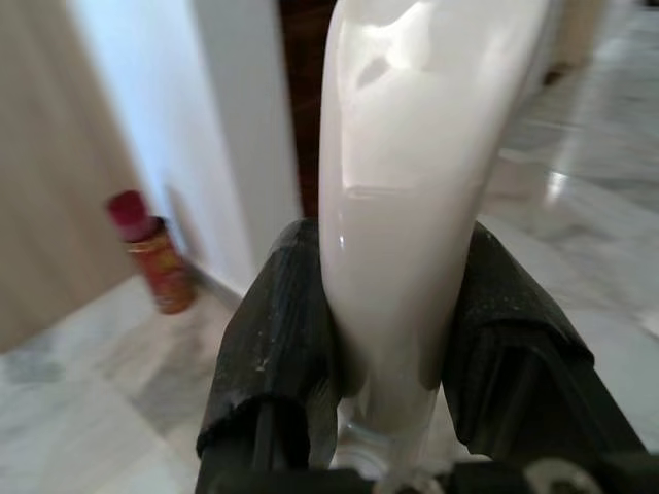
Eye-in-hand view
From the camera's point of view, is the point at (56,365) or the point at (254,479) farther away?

the point at (56,365)

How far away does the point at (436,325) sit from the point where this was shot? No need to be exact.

~63 mm

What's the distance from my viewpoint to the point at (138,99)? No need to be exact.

~843 mm

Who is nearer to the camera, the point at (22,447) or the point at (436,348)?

the point at (436,348)

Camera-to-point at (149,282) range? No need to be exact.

~1002 mm

